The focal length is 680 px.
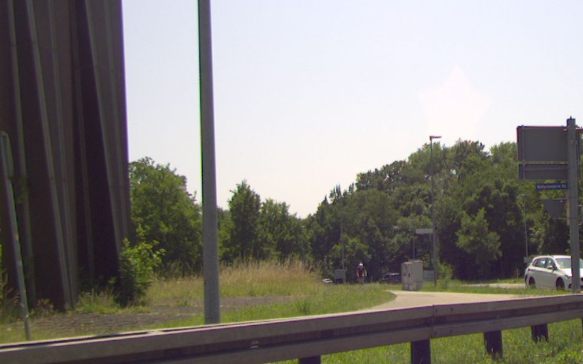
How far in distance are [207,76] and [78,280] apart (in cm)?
1284

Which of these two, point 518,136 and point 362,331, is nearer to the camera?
point 362,331

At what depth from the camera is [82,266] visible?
60.6 ft

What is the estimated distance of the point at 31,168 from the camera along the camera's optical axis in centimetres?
1672

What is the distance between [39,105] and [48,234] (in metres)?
2.82

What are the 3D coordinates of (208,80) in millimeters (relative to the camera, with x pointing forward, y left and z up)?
(6817, 762, 927)

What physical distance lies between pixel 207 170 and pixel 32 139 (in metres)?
11.2

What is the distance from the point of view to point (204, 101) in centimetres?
677

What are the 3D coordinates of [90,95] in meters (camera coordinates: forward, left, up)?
(18.59, 5.02, 2.07)

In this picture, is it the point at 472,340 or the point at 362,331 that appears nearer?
the point at 362,331

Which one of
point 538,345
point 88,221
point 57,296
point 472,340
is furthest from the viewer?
point 88,221

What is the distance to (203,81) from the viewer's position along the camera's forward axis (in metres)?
6.80

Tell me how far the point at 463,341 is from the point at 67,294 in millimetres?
11088

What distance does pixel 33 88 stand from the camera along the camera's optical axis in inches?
656

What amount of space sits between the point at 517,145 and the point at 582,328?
1255 cm

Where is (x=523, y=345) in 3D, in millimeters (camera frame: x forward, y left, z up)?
(7598, -2734, -1862)

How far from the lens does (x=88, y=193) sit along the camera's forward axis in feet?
61.1

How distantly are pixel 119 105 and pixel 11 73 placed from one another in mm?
2808

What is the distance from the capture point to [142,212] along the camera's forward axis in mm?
71246

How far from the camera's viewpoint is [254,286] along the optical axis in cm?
2199

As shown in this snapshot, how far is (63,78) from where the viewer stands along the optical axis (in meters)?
17.3

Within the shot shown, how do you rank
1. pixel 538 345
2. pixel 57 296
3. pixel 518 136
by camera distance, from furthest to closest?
pixel 518 136, pixel 57 296, pixel 538 345

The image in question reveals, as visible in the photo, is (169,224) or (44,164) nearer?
(44,164)
